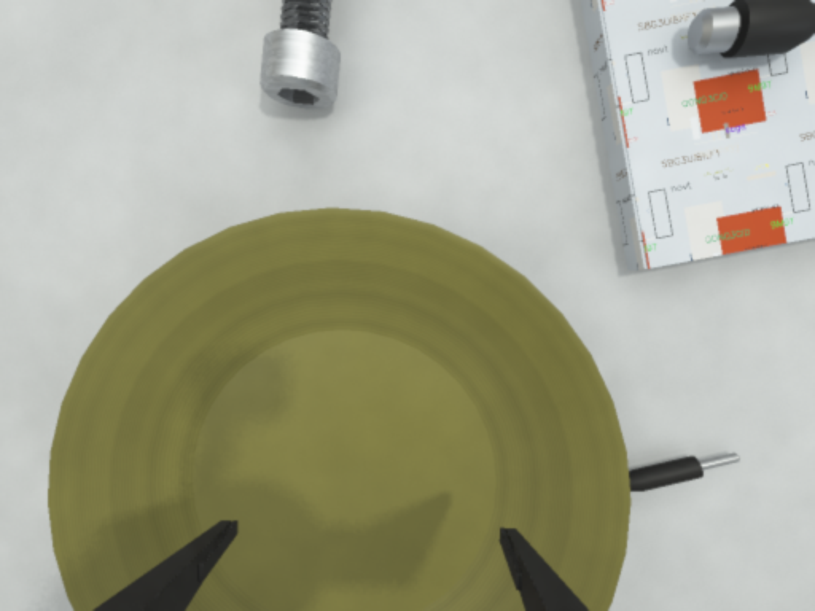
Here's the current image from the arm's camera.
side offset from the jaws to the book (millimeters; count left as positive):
-130
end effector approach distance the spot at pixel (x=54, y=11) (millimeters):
62
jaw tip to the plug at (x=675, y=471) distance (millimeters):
136
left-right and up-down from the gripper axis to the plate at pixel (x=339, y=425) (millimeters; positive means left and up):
(18, 19)
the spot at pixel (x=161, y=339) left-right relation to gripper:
left
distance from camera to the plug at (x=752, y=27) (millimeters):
178
